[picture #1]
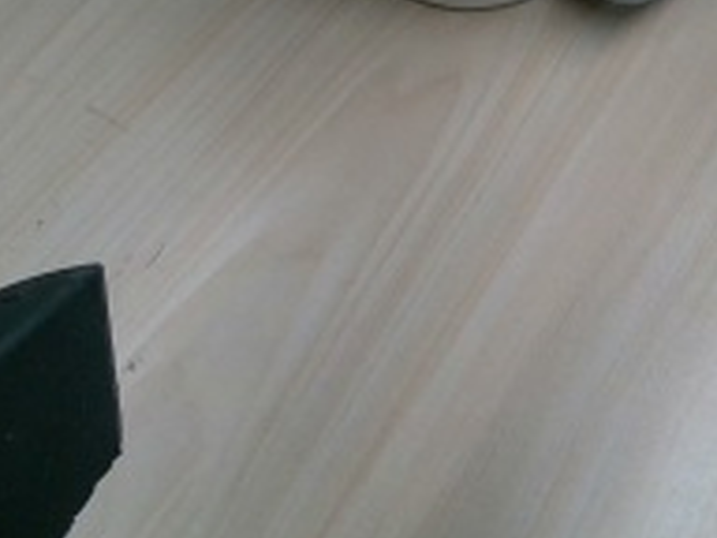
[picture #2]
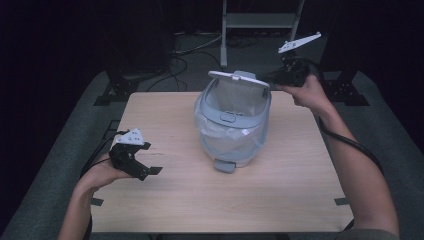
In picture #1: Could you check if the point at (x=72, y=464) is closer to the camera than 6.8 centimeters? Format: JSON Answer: {"value": false}
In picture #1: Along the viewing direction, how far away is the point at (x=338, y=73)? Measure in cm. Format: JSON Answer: {"value_cm": 27.6}
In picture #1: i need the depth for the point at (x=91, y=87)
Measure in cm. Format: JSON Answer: {"value_cm": 27.8}
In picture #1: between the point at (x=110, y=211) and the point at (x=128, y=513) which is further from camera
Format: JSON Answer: {"value": "point at (x=110, y=211)"}
